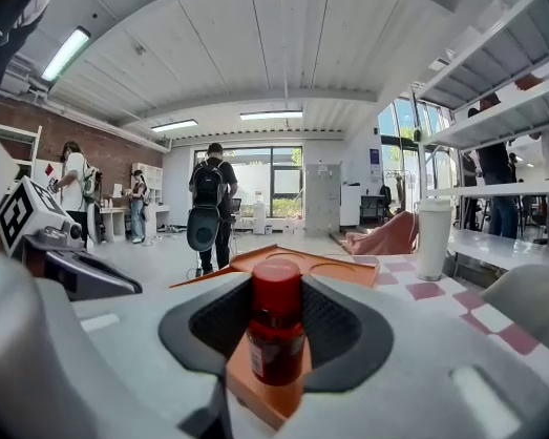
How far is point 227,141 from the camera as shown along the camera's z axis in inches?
162.98

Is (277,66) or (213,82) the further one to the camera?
(213,82)

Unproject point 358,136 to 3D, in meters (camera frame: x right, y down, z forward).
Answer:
(2.463, -2.385, 3.889)

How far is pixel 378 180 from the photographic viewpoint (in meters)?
3.996

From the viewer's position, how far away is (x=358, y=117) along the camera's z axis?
282.4cm

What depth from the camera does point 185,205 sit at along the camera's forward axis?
4488mm

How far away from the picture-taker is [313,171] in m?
3.759

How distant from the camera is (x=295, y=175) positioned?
427.9cm

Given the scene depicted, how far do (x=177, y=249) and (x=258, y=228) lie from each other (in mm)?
2049

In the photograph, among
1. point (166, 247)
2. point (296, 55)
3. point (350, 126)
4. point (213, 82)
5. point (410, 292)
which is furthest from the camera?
point (350, 126)

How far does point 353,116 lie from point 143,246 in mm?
5484

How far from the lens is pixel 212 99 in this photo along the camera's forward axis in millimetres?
2277

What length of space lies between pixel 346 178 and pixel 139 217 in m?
5.479

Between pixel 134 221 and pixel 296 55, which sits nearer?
pixel 296 55

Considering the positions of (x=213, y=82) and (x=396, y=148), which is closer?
(x=213, y=82)

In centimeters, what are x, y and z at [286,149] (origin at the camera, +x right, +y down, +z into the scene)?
(32.3, -197.9, 422.2)

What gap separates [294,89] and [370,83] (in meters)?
1.307

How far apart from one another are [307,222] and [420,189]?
162.85 inches

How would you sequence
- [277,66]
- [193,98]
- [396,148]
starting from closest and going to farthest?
[277,66] < [193,98] < [396,148]

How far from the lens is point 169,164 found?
4.365 m

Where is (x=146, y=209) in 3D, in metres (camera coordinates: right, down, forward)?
(-3.205, -0.163, 3.391)

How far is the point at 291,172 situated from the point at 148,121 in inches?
156.68

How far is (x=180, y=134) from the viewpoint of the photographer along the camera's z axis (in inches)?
157.20
